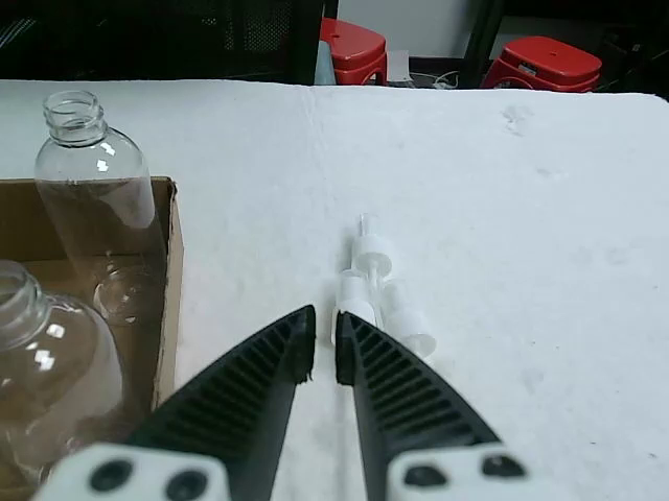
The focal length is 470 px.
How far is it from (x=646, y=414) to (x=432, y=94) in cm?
34.7

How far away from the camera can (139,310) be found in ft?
0.807

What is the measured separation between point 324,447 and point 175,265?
115 mm

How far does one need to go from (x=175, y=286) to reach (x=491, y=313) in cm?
17.8

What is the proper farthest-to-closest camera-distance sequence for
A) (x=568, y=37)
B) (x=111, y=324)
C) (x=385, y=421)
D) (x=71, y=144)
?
1. (x=568, y=37)
2. (x=111, y=324)
3. (x=71, y=144)
4. (x=385, y=421)

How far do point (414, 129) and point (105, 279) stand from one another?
291 mm

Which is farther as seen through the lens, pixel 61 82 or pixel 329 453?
pixel 61 82

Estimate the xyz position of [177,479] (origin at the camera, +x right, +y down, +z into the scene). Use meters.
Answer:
(-0.024, 0.034, 0.070)

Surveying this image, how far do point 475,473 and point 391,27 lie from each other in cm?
232.4

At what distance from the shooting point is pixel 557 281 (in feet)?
0.999

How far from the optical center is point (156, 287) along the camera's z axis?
0.246m

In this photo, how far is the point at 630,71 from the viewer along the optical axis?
2.139 meters

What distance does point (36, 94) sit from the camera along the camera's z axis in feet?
1.296

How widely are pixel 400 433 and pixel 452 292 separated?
0.205 m

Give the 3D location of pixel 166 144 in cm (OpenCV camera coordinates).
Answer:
(-13.7, -8.3, 36.6)

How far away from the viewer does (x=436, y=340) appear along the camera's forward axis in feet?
0.853

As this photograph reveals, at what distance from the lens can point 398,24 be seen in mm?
2136

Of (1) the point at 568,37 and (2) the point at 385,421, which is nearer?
(2) the point at 385,421

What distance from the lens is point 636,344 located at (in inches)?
10.81

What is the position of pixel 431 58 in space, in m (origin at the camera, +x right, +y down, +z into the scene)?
(0.420, -0.927, 2.274)

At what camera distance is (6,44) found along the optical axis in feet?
1.866

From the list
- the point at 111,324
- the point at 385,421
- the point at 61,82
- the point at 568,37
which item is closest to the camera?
the point at 385,421

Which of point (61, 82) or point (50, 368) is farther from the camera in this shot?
point (61, 82)
